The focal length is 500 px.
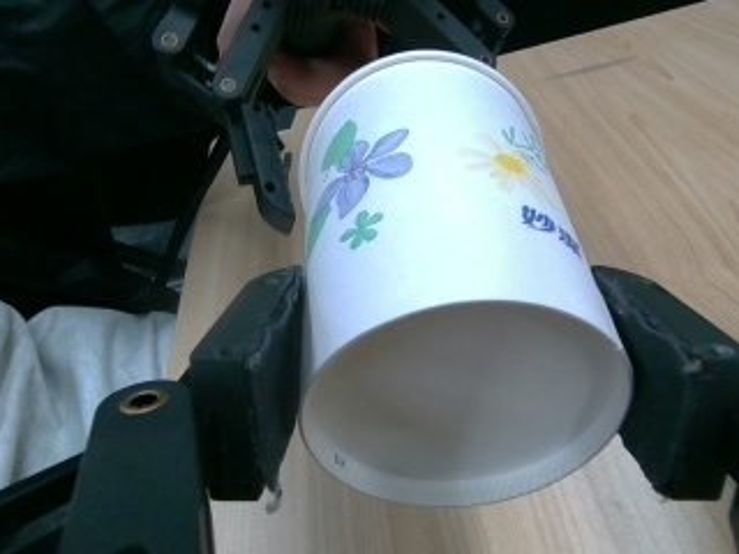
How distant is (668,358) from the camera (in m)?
0.068

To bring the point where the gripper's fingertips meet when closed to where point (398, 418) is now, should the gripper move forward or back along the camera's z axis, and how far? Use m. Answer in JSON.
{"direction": "back", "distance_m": 0.031}

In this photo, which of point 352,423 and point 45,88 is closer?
point 352,423

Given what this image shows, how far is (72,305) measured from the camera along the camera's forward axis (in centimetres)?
39.2

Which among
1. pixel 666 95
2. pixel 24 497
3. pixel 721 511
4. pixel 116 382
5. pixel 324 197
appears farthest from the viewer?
pixel 666 95

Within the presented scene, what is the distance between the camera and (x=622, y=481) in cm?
19.7

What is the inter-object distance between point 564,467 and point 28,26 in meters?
0.334

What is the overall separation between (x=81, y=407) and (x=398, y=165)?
282mm

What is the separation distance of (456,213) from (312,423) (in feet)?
0.130

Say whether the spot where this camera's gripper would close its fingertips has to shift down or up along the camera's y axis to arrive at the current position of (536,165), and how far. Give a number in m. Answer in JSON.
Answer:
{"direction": "up", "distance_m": 0.027}

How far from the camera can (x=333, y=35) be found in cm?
22.5

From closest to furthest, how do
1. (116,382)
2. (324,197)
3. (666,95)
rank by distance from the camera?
1. (324,197)
2. (116,382)
3. (666,95)

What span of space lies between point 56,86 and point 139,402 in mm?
300

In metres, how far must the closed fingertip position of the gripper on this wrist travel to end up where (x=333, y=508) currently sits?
0.150

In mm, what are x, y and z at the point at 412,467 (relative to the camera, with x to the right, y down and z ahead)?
(8, 33, 86)

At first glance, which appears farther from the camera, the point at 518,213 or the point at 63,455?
the point at 63,455

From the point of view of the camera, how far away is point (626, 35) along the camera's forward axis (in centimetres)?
46.2

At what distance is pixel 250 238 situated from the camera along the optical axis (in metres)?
0.378

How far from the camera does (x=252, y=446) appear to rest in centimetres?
7.0

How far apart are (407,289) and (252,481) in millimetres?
35

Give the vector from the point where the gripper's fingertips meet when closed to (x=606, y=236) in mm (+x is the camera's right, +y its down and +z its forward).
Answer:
(126, -31, 180)

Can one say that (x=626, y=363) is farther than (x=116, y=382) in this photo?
No

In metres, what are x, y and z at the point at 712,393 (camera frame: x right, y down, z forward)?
(0.046, 0.016, 0.064)

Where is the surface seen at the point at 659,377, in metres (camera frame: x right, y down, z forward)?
(0.042, 0.015, 0.070)

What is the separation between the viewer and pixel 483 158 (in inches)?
3.38

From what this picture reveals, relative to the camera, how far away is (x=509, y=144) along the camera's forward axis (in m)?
0.092

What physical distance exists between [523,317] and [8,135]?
35.8cm
